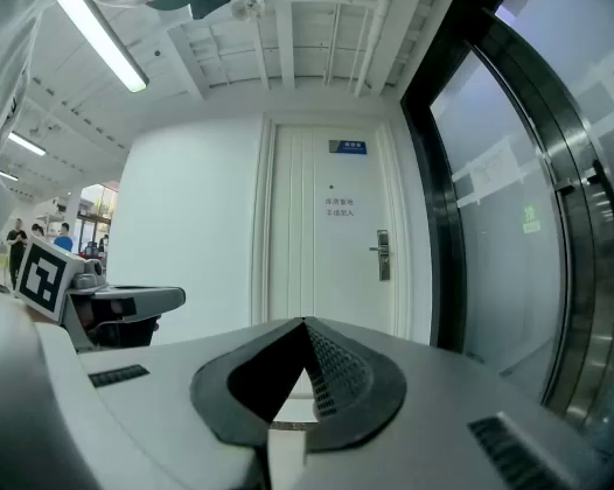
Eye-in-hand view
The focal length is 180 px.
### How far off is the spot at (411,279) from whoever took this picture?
About 1.060 m

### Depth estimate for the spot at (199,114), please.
About 1.172 m

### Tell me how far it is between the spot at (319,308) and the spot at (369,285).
About 0.355 m

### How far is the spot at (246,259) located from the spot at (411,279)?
About 1.065 m

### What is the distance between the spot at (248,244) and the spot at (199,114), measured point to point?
About 1.288 m

